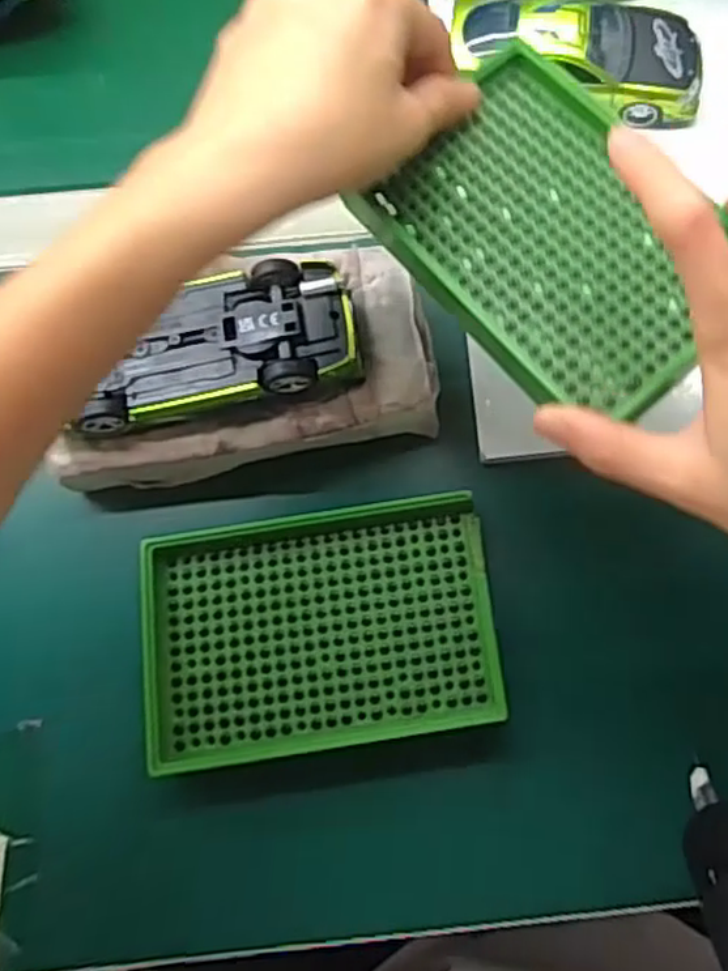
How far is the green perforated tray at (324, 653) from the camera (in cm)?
34.0
